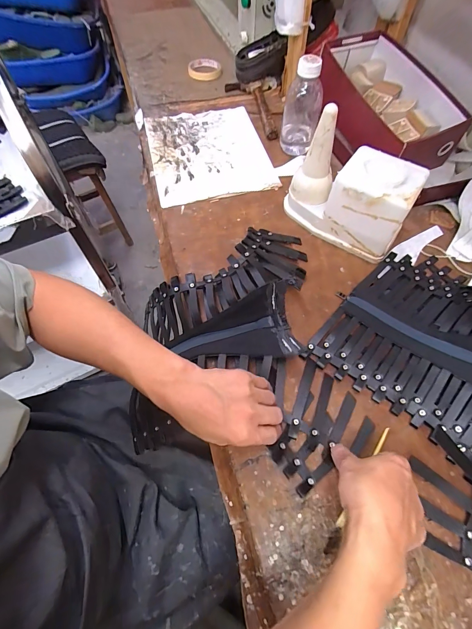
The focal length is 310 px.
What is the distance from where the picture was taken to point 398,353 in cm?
41.7

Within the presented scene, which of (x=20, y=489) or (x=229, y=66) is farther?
(x=229, y=66)

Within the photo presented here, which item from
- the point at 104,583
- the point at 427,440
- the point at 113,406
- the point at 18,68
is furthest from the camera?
the point at 18,68

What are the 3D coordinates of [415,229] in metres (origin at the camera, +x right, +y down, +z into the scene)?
(0.315, -0.150, 0.545)

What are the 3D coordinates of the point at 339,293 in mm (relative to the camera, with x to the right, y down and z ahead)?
(160, -32, 479)

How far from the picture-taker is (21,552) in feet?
0.81

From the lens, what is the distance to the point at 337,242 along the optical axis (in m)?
0.53

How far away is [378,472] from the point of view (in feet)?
0.90

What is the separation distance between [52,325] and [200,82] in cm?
78.2

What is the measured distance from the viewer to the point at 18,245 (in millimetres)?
544

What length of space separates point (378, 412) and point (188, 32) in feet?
3.83

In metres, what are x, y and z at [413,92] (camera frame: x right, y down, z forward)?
(0.354, -0.445, 0.620)

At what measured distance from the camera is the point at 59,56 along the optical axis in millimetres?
1553

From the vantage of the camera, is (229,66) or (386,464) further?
(229,66)

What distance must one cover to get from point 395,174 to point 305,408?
351 mm

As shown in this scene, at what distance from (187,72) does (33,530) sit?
1.00 m

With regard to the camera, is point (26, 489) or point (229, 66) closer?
point (26, 489)

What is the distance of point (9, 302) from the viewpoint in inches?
12.18

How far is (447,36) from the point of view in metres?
0.61

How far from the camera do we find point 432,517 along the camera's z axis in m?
0.34

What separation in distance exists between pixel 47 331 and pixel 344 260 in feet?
1.44

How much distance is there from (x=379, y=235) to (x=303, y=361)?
0.23 metres

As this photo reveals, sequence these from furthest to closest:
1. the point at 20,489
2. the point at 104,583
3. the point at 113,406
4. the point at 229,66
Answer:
the point at 229,66, the point at 113,406, the point at 104,583, the point at 20,489
